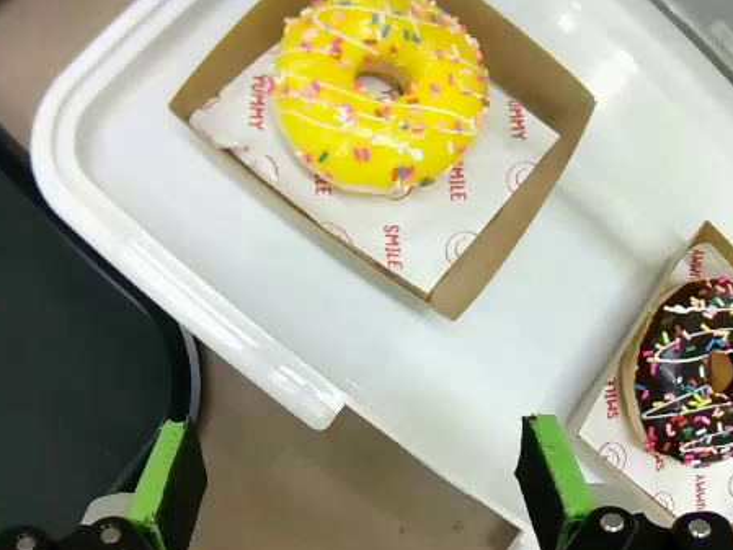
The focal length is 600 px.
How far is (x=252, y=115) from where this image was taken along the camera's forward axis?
0.25 m

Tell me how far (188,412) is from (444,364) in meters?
0.11

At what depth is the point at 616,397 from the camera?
0.763 feet

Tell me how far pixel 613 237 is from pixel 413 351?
4.02 inches

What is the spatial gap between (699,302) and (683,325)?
1.3 cm

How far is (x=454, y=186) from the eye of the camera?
24.5 cm

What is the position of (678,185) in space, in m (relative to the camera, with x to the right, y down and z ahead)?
(0.147, -0.042, 0.253)

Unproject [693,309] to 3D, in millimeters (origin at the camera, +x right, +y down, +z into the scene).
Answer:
(137, 15, 225)

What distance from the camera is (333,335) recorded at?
244 millimetres

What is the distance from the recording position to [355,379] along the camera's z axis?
0.795ft

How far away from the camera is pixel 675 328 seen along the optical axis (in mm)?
224

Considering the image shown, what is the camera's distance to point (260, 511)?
0.23 meters

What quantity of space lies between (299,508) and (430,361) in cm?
8.2

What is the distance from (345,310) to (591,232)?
0.371ft

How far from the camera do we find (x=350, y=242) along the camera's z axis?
242 mm

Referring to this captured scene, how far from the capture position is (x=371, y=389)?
0.792ft

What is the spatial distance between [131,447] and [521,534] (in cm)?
17.0

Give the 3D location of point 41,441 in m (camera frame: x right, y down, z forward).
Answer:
(-0.152, 0.078, 0.243)
